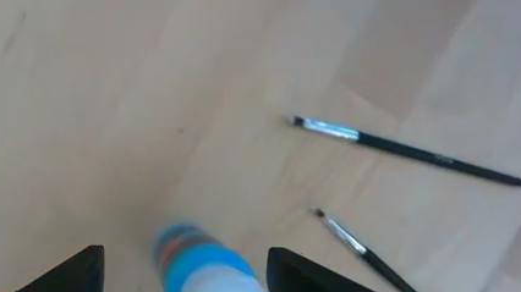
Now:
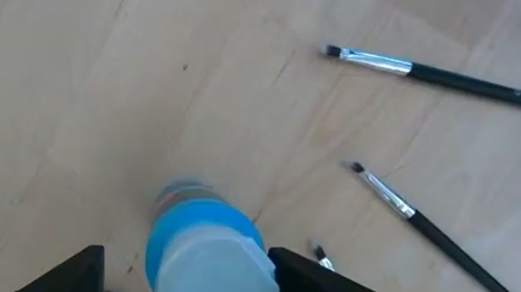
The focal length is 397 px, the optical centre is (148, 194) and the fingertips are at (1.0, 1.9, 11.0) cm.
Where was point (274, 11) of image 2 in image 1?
[252, 89]
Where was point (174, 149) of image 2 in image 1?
[172, 198]
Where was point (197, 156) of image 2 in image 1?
[191, 204]
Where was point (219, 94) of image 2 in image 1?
[209, 153]
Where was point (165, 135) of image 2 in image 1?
[165, 186]
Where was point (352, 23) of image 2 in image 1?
[313, 100]
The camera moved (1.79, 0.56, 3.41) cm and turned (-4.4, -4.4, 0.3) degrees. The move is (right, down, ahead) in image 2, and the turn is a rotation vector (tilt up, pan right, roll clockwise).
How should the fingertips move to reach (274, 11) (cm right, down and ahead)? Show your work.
Same point in image 1: (252, 89)
Lens distortion: small
With the camera's turn undone = (252, 89) rotated by (4.4, 4.4, -0.3) degrees = (288, 52)
Disparity in y = 52 - 11 = 41 px
Pixels from centre = 52 - 194 = -142 px
Depth = (focal length · move down - pixels from centre · move ahead) / disparity = (397 · 0.56 - (-142) · 3.41) / 41 = (222.32 - (-484.22)) / 41 = 706.54 / 41 = 17.2 cm
Right of the camera = (x - centre x) · depth / focal length = (274 - 148) · 17.2 / 397 = 5.5 cm
Down from the camera = (y - centre y) · depth / focal length = (11 - 194) · 17.2 / 397 = -7.9 cm
Offset = (right, down, depth) - fingertips = (5.5, -7.9, 17.2) - (1.0, 1.9, 11.0) = (4.5, -9.8, 6.2) cm
Between the fingers? no
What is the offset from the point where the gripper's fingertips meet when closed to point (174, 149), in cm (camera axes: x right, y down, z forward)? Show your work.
Same point in image 1: (172, 198)
Lens distortion: small
With the camera's turn undone = (172, 198) rotated by (4.4, 4.4, -0.3) degrees = (203, 167)
Disparity in x = 203 - 174 = 29 px
Pixels from centre = 203 - 148 = 55 px
Depth = (focal length · move right - pixels from centre · move ahead) / disparity = (397 · 1.79 - 55 · 3.41) / 29 = (710.63 - 187.55) / 29 = 523.08 / 29 = 18.0 cm
Right of the camera = (x - centre x) · depth / focal length = (174 - 148) · 18.0 / 397 = 1.2 cm
Down from the camera = (y - centre y) · depth / focal length = (149 - 194) · 18.0 / 397 = -2.0 cm
Offset = (right, down, depth) - fingertips = (1.2, -2.0, 18.0) - (1.0, 1.9, 11.0) = (0.2, -3.9, 7.0) cm
Between the fingers? no
